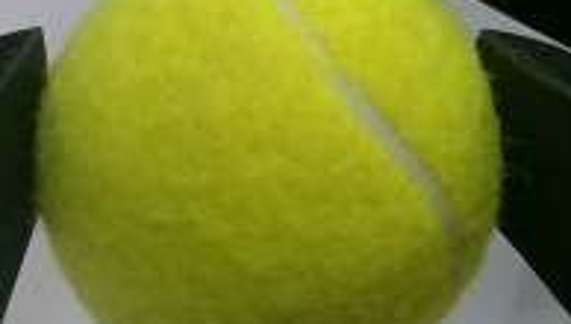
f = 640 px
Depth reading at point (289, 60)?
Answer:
approximately 78 mm
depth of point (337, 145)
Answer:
approximately 78 mm
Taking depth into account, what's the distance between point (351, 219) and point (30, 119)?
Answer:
approximately 52 mm
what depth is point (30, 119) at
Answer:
approximately 96 mm
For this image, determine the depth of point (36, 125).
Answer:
approximately 97 mm
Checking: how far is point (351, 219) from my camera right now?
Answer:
approximately 79 mm
